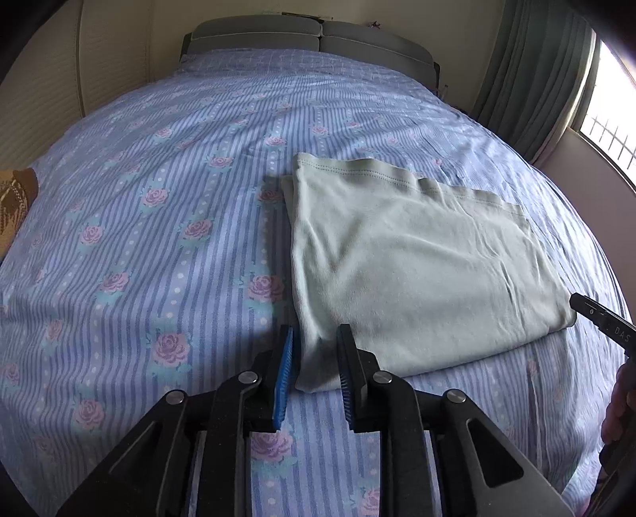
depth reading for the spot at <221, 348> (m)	0.116
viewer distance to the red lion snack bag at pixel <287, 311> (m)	No red lion snack bag visible
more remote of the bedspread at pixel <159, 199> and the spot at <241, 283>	bedspread at pixel <159, 199>
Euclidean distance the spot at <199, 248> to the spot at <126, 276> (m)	0.055
